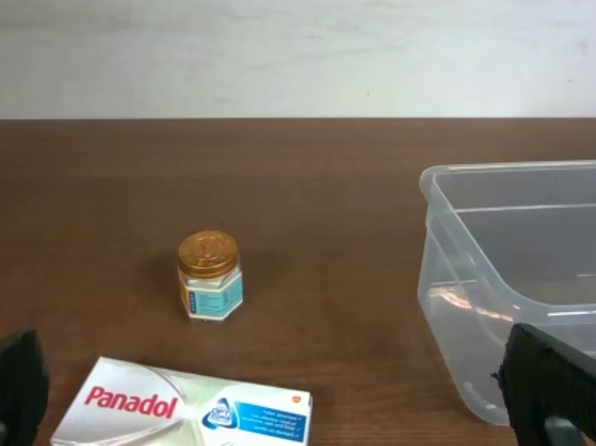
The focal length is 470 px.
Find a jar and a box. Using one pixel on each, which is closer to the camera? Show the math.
Jar: pixel (208, 250), depth ≈ 31.0 cm
Box: pixel (143, 404), depth ≈ 23.8 cm
Depths: 23.8 < 31.0
Answer: box
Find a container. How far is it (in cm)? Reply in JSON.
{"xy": [586, 249], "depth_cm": 35.2}
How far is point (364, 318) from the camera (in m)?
0.328
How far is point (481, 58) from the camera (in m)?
0.600
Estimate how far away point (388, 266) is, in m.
0.375
